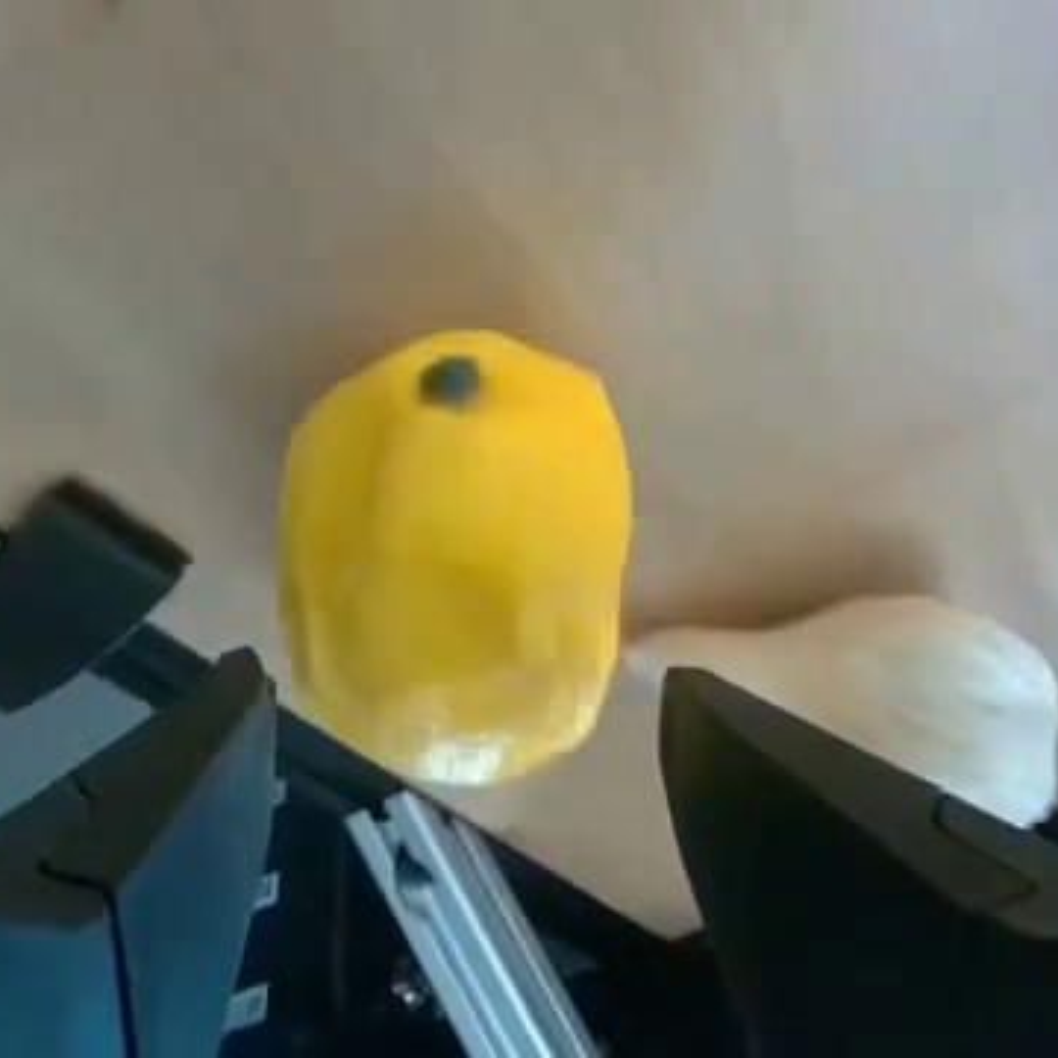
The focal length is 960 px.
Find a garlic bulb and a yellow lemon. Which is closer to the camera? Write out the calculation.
Garlic bulb: pixel (883, 683), depth ~ 14.6 cm
Yellow lemon: pixel (454, 551), depth ~ 10.2 cm
Comparison: 10.2 < 14.6
Answer: yellow lemon
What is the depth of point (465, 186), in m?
0.115
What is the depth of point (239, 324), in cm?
12.7
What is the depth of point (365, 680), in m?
0.113
